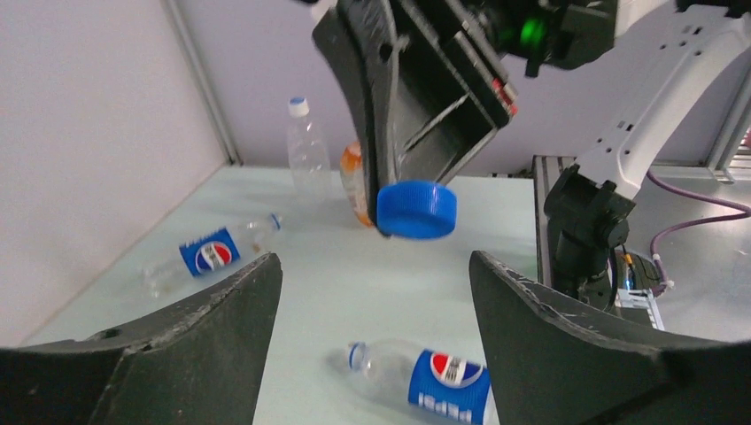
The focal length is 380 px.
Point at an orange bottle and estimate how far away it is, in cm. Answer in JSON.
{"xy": [352, 181], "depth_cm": 60.3}
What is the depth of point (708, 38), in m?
0.36
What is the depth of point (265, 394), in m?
0.44
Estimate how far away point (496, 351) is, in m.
0.11
